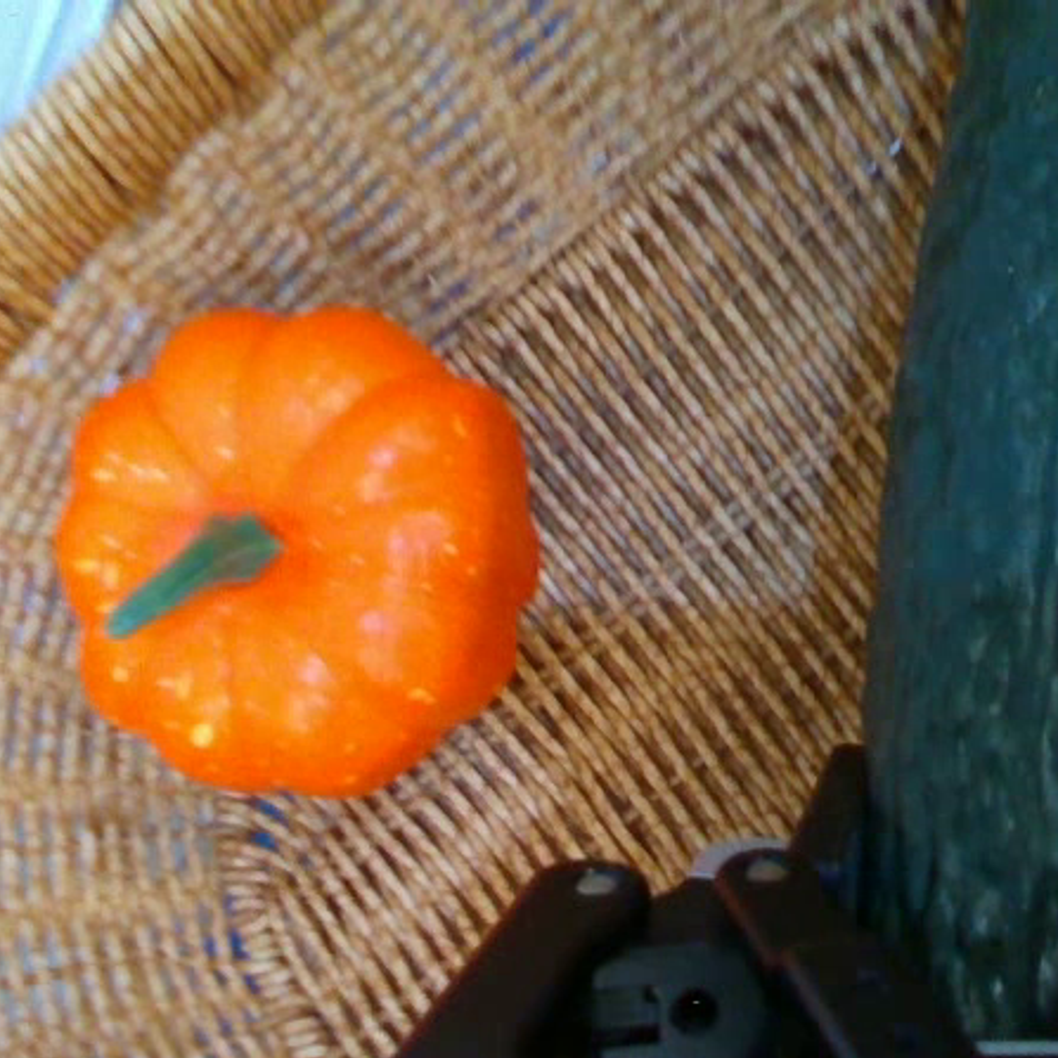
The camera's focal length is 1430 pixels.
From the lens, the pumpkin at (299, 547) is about 22.1 cm away.
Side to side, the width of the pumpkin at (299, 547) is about 7.4 cm.
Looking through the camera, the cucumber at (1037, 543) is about 14.9 cm away.
